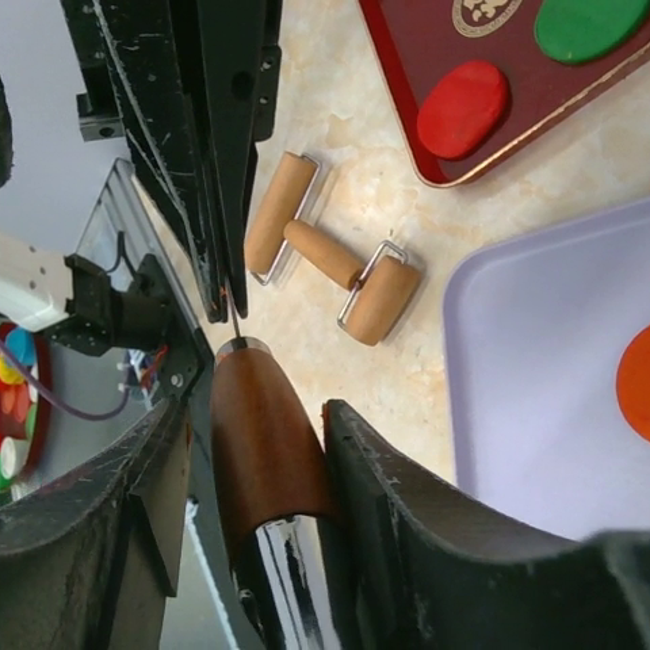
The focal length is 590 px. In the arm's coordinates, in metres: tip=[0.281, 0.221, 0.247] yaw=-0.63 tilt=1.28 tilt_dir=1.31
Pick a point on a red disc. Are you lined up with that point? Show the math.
Red disc: pixel (466, 102)
Spot straight below the gripper: (254, 409)
Offset right in the image ≈ -0.054 m, after correcting for the viewing angle (in raw pixels, the point is right of the landing spot)
Offset up in the image ≈ 0.217 m
Image right, in the arm's axes = (cos(yaw), sin(yaw)) = (cos(-0.63), sin(-0.63)) = (0.808, -0.589)
Image up, in the arm's axes = (-sin(yaw), cos(yaw)) = (0.589, 0.808)
Move = offset right × image right + offset up × image up = -0.054 × (0.808, -0.589) + 0.217 × (0.589, 0.808) = (0.084, 0.207) m
New position = tip + move = (0.281, 0.221) + (0.084, 0.207) = (0.365, 0.428) m
Distance to move = √(0.084² + 0.207²) = 0.223 m
Lined up (within 0.02 m)? 0.223 ≥ 0.02, so no
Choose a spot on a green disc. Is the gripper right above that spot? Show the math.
Green disc: pixel (582, 27)
Spot straight below the gripper: (254, 409)
Offset right in the image ≈ 0.020 m
Offset up in the image ≈ 0.225 m
Image right, in the arm's axes = (cos(yaw), sin(yaw)) = (cos(-0.63), sin(-0.63)) = (0.808, -0.589)
Image up, in the arm's axes = (-sin(yaw), cos(yaw)) = (0.589, 0.808)
Move = offset right × image right + offset up × image up = 0.020 × (0.808, -0.589) + 0.225 × (0.589, 0.808) = (0.149, 0.170) m
New position = tip + move = (0.281, 0.221) + (0.149, 0.170) = (0.430, 0.391) m
Distance to move = √(0.149² + 0.170²) = 0.226 m
Lined up (within 0.02 m)? 0.226 ≥ 0.02, so no
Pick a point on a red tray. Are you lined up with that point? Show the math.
Red tray: pixel (423, 46)
Spot straight below the gripper: (254, 409)
Offset right in the image ≈ -0.087 m, after correcting for the viewing angle (in raw pixels, the point is right of the landing spot)
Offset up in the image ≈ 0.284 m
Image right, in the arm's axes = (cos(yaw), sin(yaw)) = (cos(-0.63), sin(-0.63)) = (0.808, -0.589)
Image up, in the arm's axes = (-sin(yaw), cos(yaw)) = (0.589, 0.808)
Move = offset right × image right + offset up × image up = -0.087 × (0.808, -0.589) + 0.284 × (0.589, 0.808) = (0.097, 0.281) m
New position = tip + move = (0.281, 0.221) + (0.097, 0.281) = (0.378, 0.502) m
Distance to move = √(0.097² + 0.281²) = 0.297 m
Lined up (within 0.02 m)? 0.297 ≥ 0.02, so no
